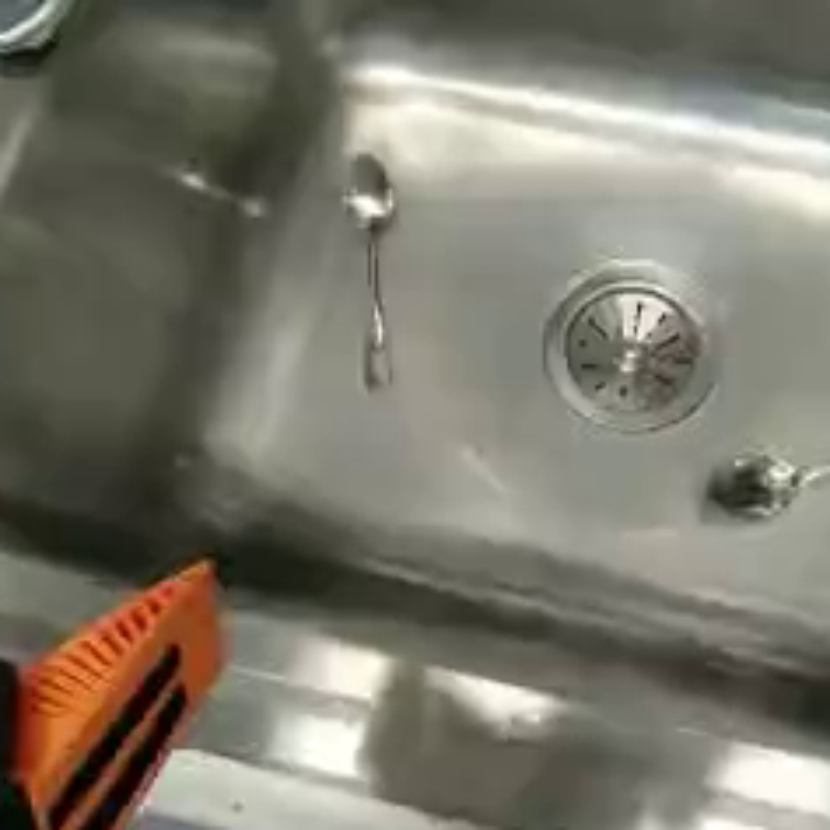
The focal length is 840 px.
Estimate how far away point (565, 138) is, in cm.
58.0
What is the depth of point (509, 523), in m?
0.521
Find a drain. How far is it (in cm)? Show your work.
Location: (628, 348)
Edges: (595, 278), (659, 426)
Size in pixels = sqrt((659 - 595)**2 + (426 - 278)**2) = 161 px
Real size ~ 10.8 cm
Depth = focal length * real size / size in pixels = 840 * 10.8 / 161 = 56.3 cm
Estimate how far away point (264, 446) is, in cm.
53.5
